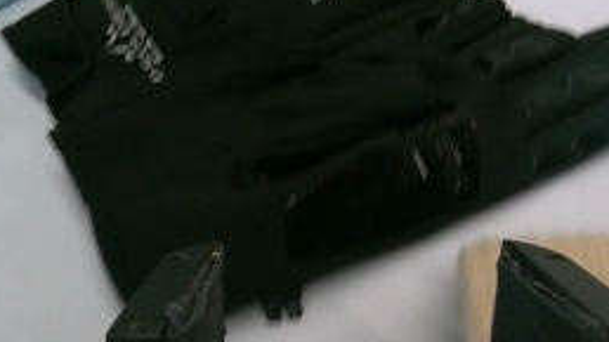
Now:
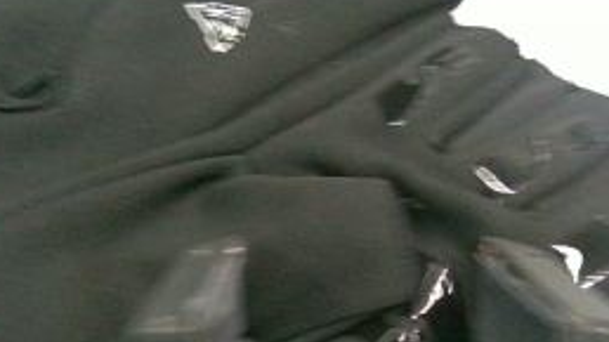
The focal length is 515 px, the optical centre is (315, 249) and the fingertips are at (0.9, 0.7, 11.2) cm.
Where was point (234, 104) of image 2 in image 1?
[324, 29]
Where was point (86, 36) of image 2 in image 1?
out of view
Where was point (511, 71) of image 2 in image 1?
[498, 16]
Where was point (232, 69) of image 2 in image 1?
[323, 10]
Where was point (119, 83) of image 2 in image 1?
[255, 15]
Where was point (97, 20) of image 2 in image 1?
out of view
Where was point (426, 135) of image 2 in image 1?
[442, 43]
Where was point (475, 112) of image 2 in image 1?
[475, 35]
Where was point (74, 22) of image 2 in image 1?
out of view
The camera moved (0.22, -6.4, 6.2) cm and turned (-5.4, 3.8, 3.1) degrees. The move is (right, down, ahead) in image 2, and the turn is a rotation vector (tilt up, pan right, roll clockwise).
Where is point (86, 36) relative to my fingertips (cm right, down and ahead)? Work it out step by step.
In image 1: out of view, so can't triangulate
Depth by eye ≈ 10.5 cm
Right of the camera = (x − centre x) × depth / focal length = (86 − 315) × 10.5 / 515 = -4.7 cm
Down from the camera = (y − centre y) × depth / focal length = (36 − 249) × 10.5 / 515 = -4.3 cm
From the fingertips = (right, down, depth) − fingertips = (-4.7, -4.3, 10.5) − (0.9, 0.7, 11.2) = (-5.6, -5.0, -0.7) cm
Between the fingers? no
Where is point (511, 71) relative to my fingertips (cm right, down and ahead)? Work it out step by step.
In image 1: (498, 16)
Lens distortion: small
Corrected for the turn = (498, 16) rotated by (5.4, -3.8, -3.1) degrees = (454, -49)
Parallax in y = -49 − 71 = -120 px
Pixels from centre = -49 − 249 = -298 px
Depth = (focal length × move down − pixels from centre × move ahead) / parallax = (515 × (-6.4) − (-298) × 6.2) / (-120) = (-3296 − (-1847.6)) / (-120) = -1448.4 / (-120) = 12.1 cm
Right of the camera = (x − centre x) × depth / focal length = (511 − 315) × 12.1 / 515 = 4.6 cm
Down from the camera = (y − centre y) × depth / focal length = (71 − 249) × 12.1 / 515 = -4.2 cm
From the fingertips = (right, down, depth) − fingertips = (4.6, -4.2, 12.1) − (0.9, 0.7, 11.2) = (3.7, -4.9, 0.9) cm
Between the fingers? no
